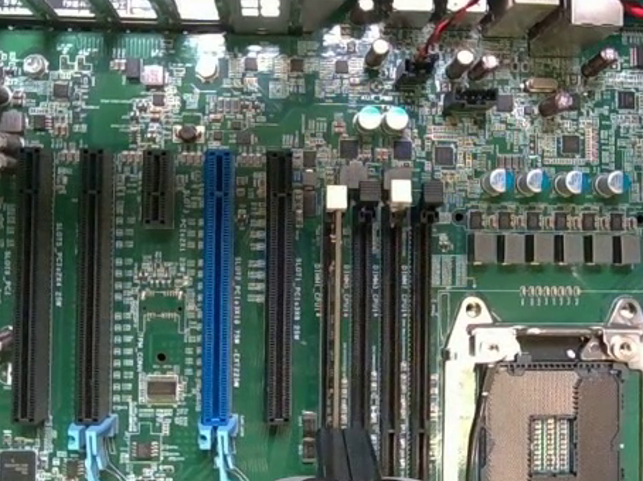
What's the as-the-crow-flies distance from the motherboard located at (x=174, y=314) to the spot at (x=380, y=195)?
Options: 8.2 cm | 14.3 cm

8.2 cm

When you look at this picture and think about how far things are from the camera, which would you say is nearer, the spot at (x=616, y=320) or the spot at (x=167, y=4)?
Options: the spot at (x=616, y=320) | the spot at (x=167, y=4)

the spot at (x=167, y=4)

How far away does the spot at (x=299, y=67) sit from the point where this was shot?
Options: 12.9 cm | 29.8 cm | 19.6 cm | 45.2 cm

19.6 cm

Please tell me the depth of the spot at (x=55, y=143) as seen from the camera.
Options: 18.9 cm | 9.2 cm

18.9 cm

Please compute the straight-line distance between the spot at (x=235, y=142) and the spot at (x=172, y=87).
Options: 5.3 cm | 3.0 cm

3.0 cm

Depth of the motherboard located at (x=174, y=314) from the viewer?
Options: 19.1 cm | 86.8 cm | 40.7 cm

19.1 cm

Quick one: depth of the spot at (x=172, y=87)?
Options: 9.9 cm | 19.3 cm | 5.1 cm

19.3 cm

